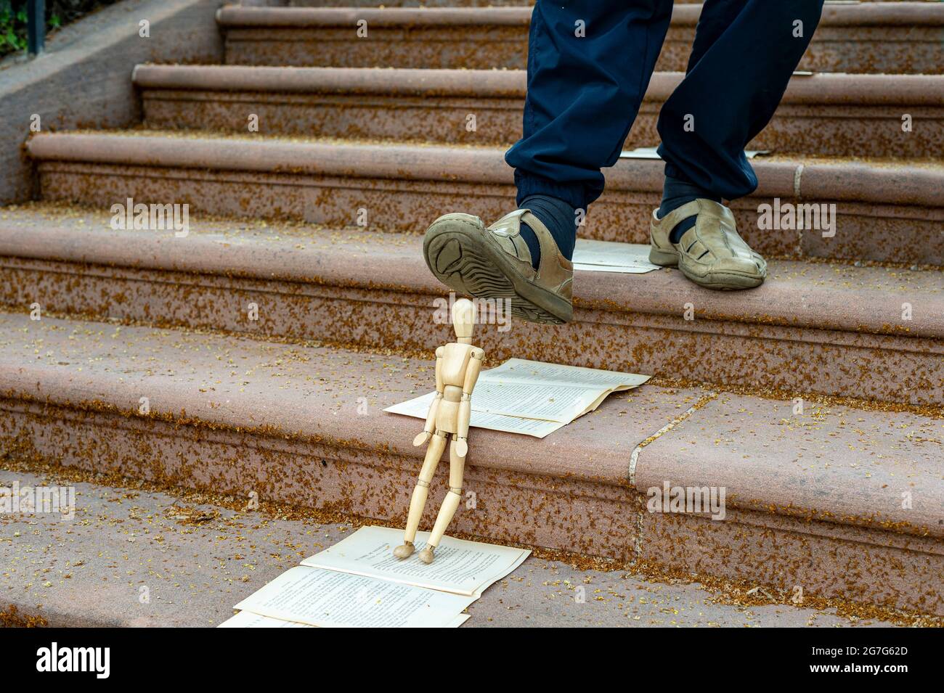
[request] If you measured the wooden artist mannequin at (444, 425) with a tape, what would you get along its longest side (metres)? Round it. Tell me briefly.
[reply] 0.3 metres.
